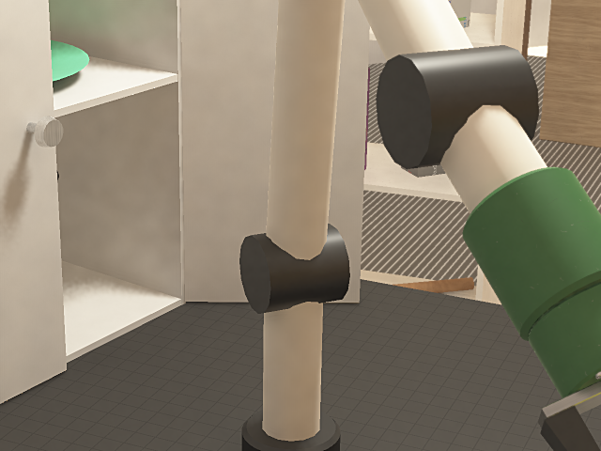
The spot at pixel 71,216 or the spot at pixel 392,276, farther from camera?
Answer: the spot at pixel 392,276
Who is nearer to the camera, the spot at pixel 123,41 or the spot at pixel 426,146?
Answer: the spot at pixel 426,146
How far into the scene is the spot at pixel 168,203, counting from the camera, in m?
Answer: ~1.37 m
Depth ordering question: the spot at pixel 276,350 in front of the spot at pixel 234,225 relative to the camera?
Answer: yes
